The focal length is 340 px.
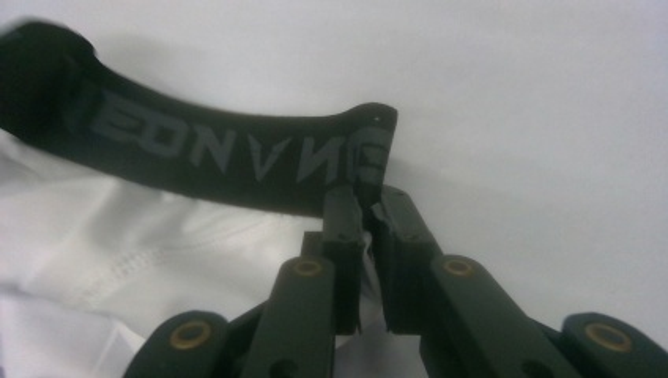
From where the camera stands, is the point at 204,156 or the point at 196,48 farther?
the point at 196,48

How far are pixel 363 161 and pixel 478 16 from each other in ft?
0.27

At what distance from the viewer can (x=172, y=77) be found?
5.70 inches

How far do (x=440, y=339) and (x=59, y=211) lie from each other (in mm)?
129

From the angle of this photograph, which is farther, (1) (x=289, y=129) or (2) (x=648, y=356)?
(1) (x=289, y=129)

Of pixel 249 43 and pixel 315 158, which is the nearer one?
pixel 315 158

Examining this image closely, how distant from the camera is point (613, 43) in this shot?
0.406ft

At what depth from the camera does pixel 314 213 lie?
107 mm

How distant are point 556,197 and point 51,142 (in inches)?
7.12

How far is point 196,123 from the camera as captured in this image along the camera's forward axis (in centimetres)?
12.3

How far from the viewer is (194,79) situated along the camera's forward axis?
14.3 cm

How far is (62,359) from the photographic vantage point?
0.10m

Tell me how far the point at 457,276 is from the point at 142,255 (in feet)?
0.32

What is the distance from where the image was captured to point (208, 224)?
0.11m

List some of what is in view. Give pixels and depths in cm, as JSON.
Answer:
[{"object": "waistband", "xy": [221, 158], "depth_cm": 11.8}]

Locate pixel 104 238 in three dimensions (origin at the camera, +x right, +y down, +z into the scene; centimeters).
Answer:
(-7.6, 1.6, 11.2)

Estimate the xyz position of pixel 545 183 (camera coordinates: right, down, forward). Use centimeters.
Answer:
(7.2, -0.2, 11.6)

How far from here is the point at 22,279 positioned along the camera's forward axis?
0.11 m
